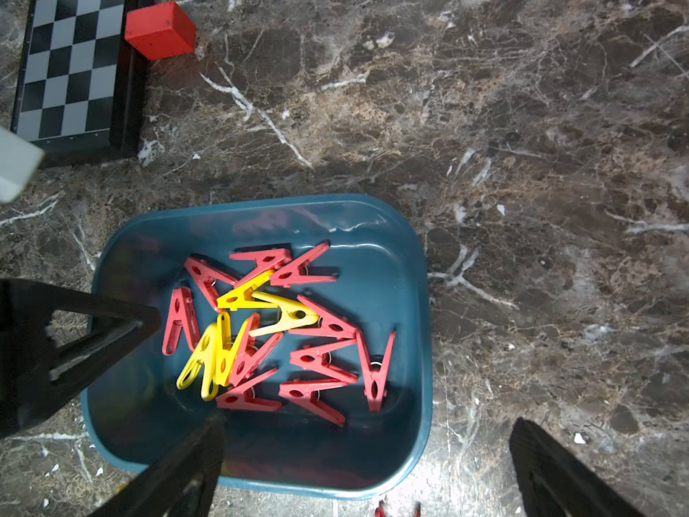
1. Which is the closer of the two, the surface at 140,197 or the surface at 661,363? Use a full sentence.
In this photo, of the surface at 140,197 and the surface at 661,363, the one closer to the camera is the surface at 661,363.
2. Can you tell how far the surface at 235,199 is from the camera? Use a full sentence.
Along the camera's viewing axis, the surface at 235,199 is 288 millimeters out.
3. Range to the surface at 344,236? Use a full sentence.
The range from the camera to the surface at 344,236 is 245 millimeters.
